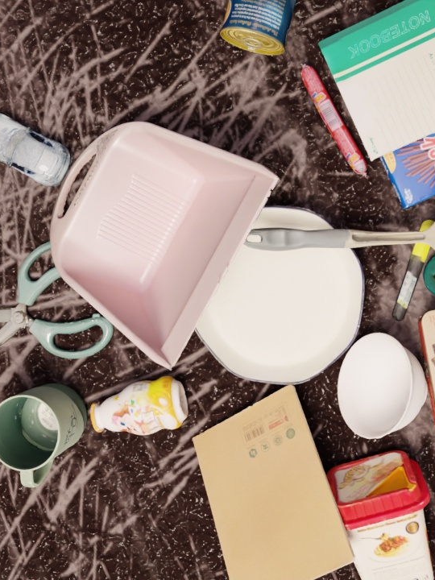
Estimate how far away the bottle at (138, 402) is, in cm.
86.9
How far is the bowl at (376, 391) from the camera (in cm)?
84.0
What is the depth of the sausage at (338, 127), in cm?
86.4
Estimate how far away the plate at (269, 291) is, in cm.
86.3
